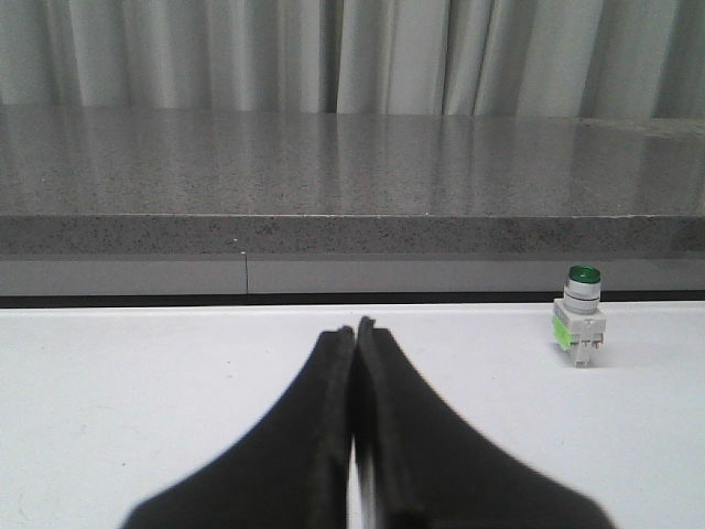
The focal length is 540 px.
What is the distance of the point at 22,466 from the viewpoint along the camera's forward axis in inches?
13.32

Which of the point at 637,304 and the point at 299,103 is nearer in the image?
the point at 637,304

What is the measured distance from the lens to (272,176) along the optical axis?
629mm

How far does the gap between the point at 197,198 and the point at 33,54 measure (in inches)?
29.94

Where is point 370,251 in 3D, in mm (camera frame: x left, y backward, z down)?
(-17, -519, 11)

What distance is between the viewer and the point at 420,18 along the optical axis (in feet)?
3.436

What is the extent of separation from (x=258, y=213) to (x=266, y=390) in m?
0.168

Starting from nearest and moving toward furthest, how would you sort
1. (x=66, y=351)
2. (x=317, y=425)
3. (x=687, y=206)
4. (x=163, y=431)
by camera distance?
(x=317, y=425) < (x=163, y=431) < (x=66, y=351) < (x=687, y=206)

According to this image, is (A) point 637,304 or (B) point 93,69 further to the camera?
(B) point 93,69

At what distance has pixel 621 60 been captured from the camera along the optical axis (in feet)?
3.857

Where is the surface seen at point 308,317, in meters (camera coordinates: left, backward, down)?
(0.043, -0.517, 0.075)

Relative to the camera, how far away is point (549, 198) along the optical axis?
0.573m

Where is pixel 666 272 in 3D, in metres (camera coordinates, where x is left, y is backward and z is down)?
(-0.323, -0.561, 0.034)

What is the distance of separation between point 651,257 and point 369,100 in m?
0.718

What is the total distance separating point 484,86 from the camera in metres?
1.114

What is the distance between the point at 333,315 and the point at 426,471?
46.1 cm

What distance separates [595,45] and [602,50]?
3.8cm

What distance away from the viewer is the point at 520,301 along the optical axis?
56.1 centimetres

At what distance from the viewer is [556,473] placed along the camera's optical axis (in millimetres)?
347

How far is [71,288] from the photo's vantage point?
0.522 meters

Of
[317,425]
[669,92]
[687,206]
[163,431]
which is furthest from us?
[669,92]

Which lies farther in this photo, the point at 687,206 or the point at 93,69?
the point at 93,69

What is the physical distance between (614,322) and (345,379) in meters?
0.502
